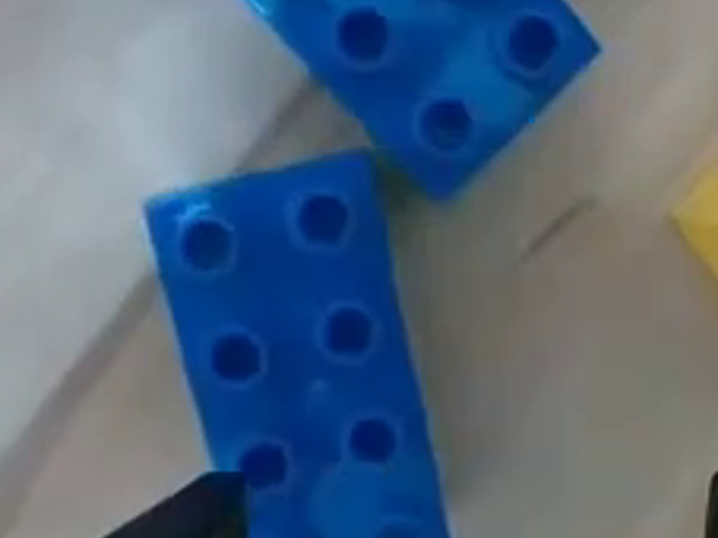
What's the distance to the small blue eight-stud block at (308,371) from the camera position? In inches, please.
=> 5.7 in.
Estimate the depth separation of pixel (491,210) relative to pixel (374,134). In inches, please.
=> 0.9 in.
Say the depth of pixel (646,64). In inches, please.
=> 6.4 in.
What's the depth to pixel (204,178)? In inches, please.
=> 6.3 in.
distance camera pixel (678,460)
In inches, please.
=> 6.8 in.
